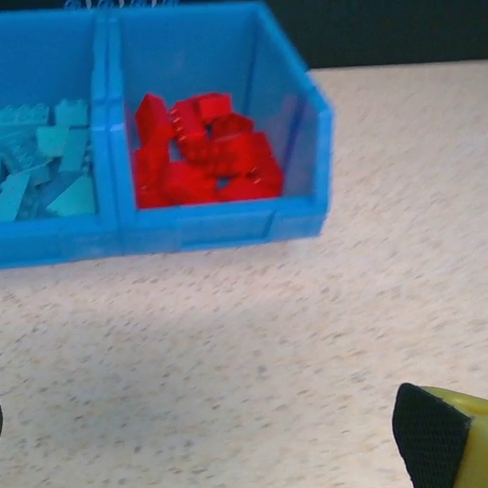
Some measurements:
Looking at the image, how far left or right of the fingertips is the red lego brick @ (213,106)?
1.5 centimeters to the right.

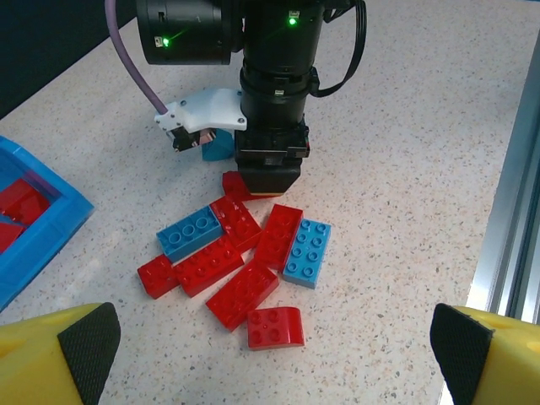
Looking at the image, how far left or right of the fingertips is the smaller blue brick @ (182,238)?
9.8 centimeters to the left.

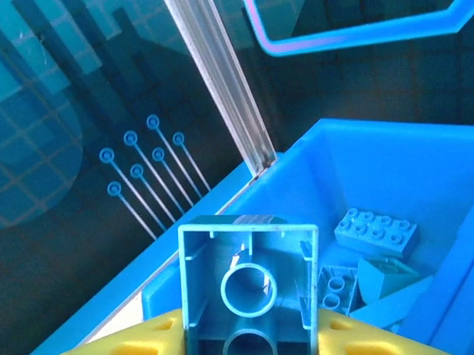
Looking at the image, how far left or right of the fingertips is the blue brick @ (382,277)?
9.3 centimeters to the right.

